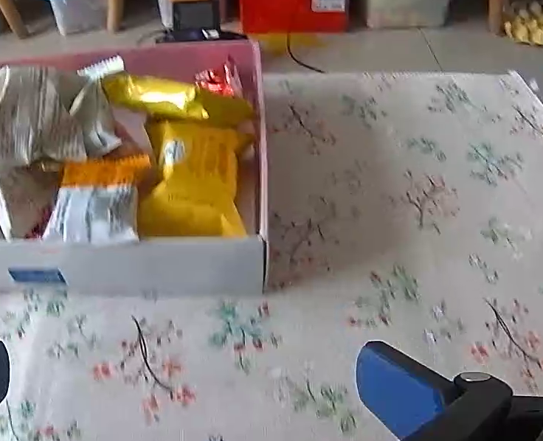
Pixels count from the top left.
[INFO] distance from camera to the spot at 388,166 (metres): 0.377
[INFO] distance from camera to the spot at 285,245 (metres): 0.326
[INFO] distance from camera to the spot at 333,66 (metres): 1.049
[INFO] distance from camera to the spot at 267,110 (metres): 0.416
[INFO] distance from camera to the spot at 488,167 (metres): 0.381
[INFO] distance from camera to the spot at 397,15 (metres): 1.132
